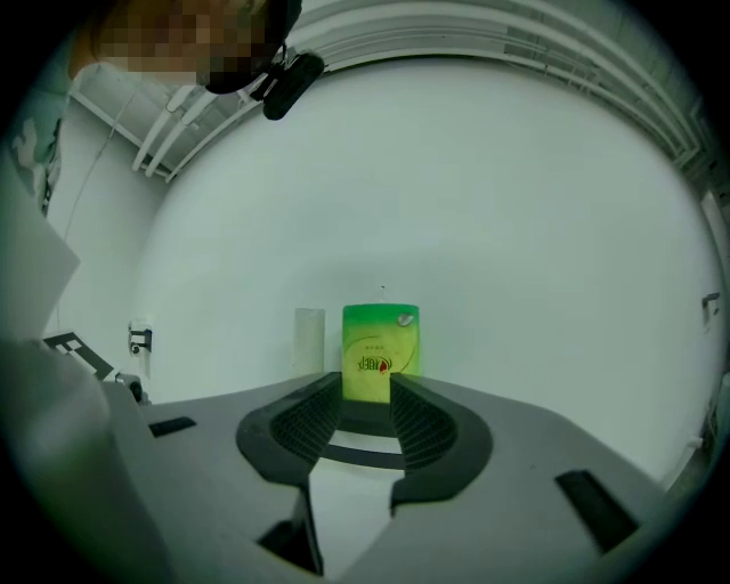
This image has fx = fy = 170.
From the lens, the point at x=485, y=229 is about 24 cm away.
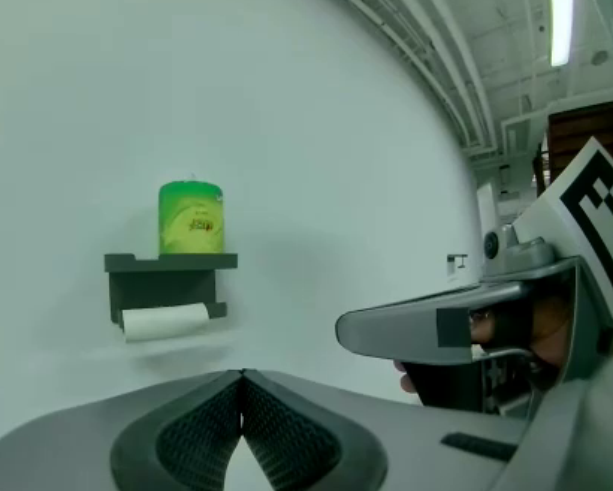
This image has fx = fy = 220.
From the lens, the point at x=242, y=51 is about 43 cm away.
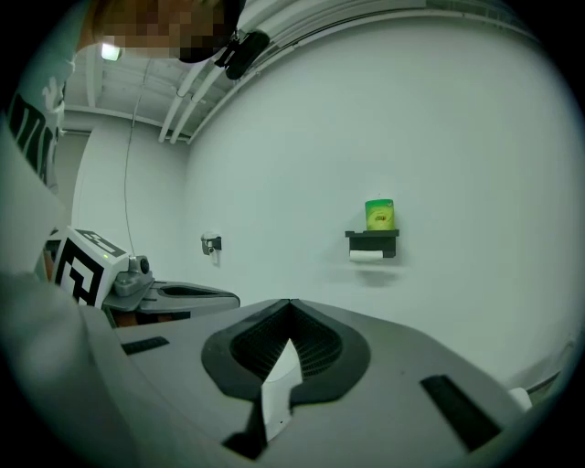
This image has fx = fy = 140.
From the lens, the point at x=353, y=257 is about 41 cm away.
